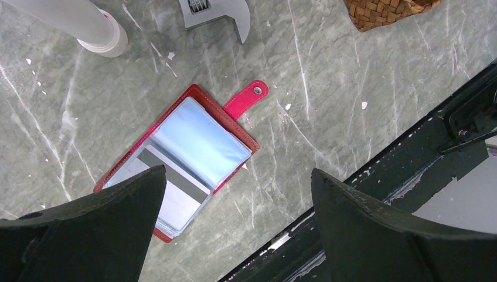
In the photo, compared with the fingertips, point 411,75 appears higher.
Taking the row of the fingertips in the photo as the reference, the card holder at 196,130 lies above it.
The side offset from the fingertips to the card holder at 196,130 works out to 5.0 cm left.
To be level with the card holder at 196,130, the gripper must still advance 9.8 cm.
